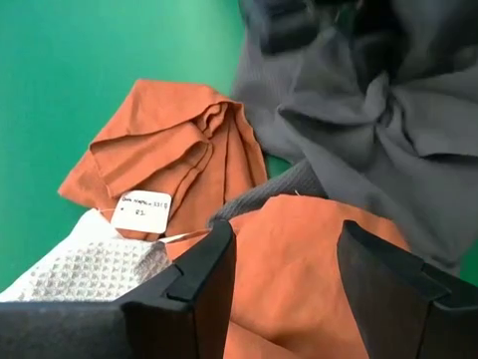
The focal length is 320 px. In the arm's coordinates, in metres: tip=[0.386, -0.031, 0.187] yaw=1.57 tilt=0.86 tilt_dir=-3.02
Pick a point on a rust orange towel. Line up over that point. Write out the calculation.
Rust orange towel: at (303, 248)
Spot straight below the gripper: (295, 288)
Offset right in the picture ≈ 0.005 m
Offset up in the picture ≈ 0.021 m
Picture right, in the arm's axes = (cos(yaw), sin(yaw)) = (cos(1.57), sin(1.57)) = (0.001, 1.000)
Picture up, in the arm's axes = (-sin(yaw), cos(yaw)) = (-1.000, 0.001)
Move = offset right * picture right + offset up * picture up = 0.005 * (0.001, 1.000) + 0.021 * (-1.000, 0.001) = (-0.021, 0.005) m
Goal = tip + move = (0.386, -0.031) + (-0.021, 0.005) = (0.365, -0.026) m
Distance to move = sqrt((-0.021)^2 + 0.005^2) = 0.022 m
Lined up before the move (within 0.02 m)? 0.022 >= 0.02, so no
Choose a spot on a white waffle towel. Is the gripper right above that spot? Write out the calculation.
White waffle towel: at (84, 269)
Spot straight below the gripper: (295, 288)
Offset right in the picture ≈ -0.173 m
Offset up in the picture ≈ 0.029 m
Picture right, in the arm's axes = (cos(yaw), sin(yaw)) = (cos(1.57), sin(1.57)) = (0.001, 1.000)
Picture up, in the arm's axes = (-sin(yaw), cos(yaw)) = (-1.000, 0.001)
Move = offset right * picture right + offset up * picture up = -0.173 * (0.001, 1.000) + 0.029 * (-1.000, 0.001) = (-0.029, -0.173) m
Goal = tip + move = (0.386, -0.031) + (-0.029, -0.173) = (0.357, -0.204) m
Distance to move = sqrt((-0.029)^2 + (-0.173)^2) = 0.175 m
Lined up (within 0.02 m)? 0.175 >= 0.02, so no
